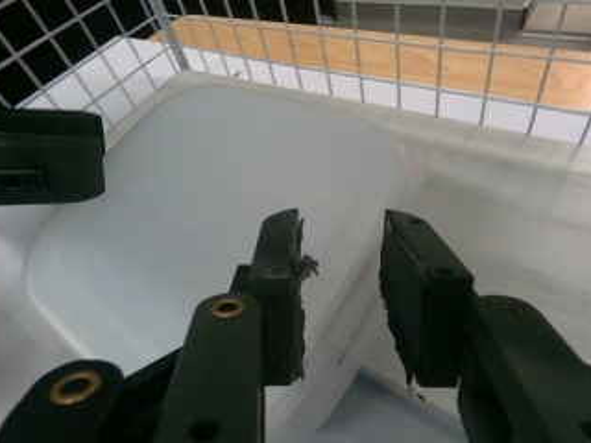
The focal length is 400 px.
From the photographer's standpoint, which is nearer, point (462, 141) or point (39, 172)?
point (39, 172)

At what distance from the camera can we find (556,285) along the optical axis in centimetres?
15.8

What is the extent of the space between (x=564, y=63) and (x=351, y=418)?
0.942ft

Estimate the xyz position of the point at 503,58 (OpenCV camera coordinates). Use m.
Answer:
(0.159, -0.125, 0.301)

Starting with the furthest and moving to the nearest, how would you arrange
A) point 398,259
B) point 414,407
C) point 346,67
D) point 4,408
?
point 346,67, point 4,408, point 414,407, point 398,259

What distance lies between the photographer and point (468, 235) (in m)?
0.181

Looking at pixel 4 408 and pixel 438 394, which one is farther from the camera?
pixel 4 408

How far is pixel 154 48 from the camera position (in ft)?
1.375

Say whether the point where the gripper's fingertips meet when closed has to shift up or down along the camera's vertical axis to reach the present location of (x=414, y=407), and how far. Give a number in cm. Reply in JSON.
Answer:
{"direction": "down", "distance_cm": 6.6}

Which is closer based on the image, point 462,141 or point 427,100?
point 462,141

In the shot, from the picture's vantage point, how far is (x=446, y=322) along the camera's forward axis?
0.071 m

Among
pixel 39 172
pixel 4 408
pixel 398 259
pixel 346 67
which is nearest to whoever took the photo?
pixel 398 259

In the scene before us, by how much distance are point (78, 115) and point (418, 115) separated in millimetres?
180

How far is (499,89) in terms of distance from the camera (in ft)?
0.926

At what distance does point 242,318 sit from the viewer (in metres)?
0.070

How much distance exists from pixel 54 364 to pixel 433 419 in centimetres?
19.1

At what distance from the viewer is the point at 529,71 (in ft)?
0.941

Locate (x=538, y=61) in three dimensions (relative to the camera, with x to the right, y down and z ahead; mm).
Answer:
(180, -119, 291)

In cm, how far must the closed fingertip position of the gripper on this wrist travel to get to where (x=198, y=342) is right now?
5.6

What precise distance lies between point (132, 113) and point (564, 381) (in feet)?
1.122

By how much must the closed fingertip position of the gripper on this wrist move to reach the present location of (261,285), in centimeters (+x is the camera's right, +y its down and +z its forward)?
(-1.9, 0.4, -3.3)

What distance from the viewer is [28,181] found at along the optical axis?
0.434ft

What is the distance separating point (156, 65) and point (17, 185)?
301 millimetres

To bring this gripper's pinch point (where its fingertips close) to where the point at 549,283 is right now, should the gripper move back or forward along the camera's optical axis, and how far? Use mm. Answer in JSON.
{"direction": "forward", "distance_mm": 47}

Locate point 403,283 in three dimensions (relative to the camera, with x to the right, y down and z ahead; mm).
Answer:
(22, 13, 82)

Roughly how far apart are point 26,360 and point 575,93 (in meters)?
0.376

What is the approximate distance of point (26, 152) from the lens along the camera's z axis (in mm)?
133
